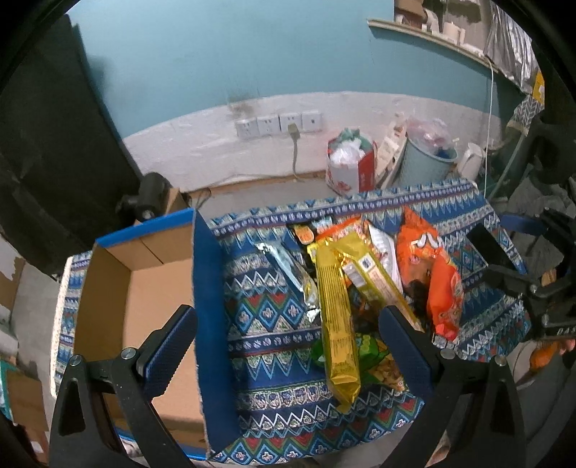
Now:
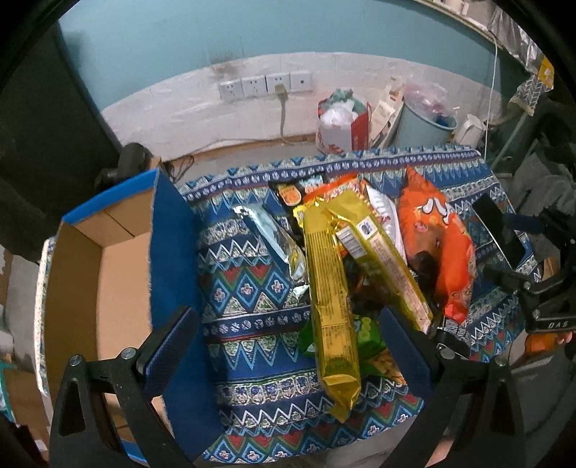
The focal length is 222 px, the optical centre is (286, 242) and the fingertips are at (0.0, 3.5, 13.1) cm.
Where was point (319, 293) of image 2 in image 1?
[328, 313]
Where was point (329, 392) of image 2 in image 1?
[335, 392]
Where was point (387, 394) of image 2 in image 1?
[387, 402]
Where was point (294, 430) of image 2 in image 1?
[304, 432]
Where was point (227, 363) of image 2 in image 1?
[249, 374]
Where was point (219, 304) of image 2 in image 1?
[243, 324]
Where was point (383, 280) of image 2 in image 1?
[380, 304]
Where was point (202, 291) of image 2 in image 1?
[228, 314]
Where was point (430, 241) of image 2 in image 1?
[422, 272]
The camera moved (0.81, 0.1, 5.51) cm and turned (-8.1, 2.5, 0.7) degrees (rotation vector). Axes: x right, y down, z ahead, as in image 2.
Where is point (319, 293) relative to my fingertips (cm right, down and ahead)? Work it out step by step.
Same point in image 1: (328, 313)
Lens distortion: too large to triangulate
Depth by eye ≈ 18.7 cm
Right of the camera ≈ 2.9 cm
Down from the camera ≈ 4.4 cm
Offset = (right, down, depth) - fingertips = (2.9, 4.4, 18.7) - (0.0, 3.5, 13.1) = (2.9, 0.9, 5.6) cm
Would the fingertips close on that exact spot? no
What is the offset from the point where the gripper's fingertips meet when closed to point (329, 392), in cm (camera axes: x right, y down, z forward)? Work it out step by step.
Same point in image 1: (335, 392)
Lens distortion: too large to triangulate
Depth by eye ≈ 13.9 cm
Right of the camera ≈ 3.3 cm
Down from the camera ≈ 11.5 cm
Offset = (right, down, depth) - fingertips = (3.3, 11.5, 13.9) - (0.0, 3.5, 13.1) = (3.3, 8.0, 0.8) cm
Would the fingertips close on that exact spot? no
